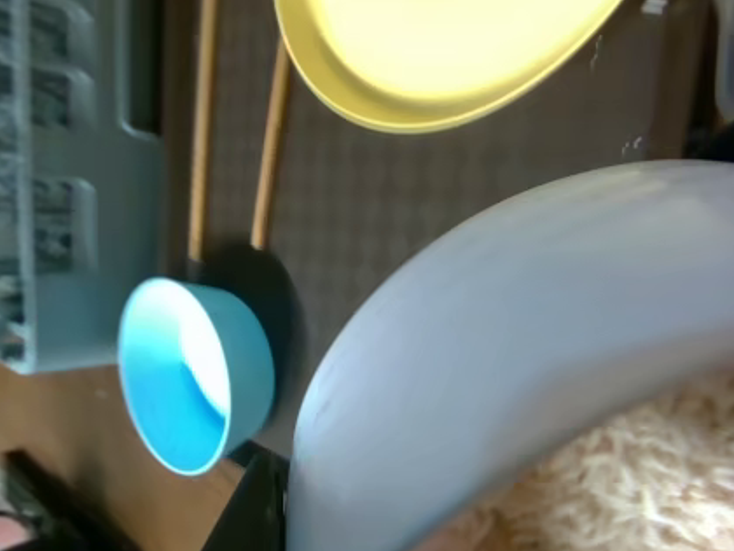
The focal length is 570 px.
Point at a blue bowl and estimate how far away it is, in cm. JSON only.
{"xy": [194, 348], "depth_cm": 39.9}
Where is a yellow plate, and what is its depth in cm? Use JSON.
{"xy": [416, 49], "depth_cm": 25.6}
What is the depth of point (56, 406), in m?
0.59
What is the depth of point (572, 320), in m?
0.07
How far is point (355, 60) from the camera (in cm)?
28.0
